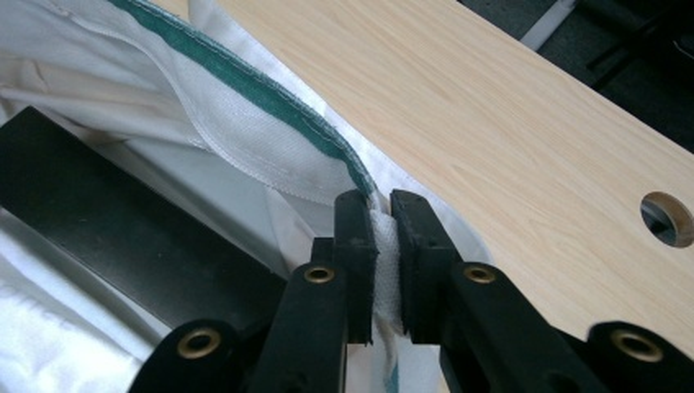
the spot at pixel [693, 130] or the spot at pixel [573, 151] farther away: The spot at pixel [693, 130]
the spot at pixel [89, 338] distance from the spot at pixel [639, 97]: 165.2 centimetres
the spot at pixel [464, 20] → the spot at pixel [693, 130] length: 140.1 centimetres
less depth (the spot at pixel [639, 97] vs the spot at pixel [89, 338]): The spot at pixel [89, 338]
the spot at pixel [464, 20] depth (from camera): 35.6 centimetres
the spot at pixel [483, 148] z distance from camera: 29.9 centimetres
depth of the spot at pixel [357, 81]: 30.8 centimetres
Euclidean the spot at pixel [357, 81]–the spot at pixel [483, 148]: 12.2 centimetres
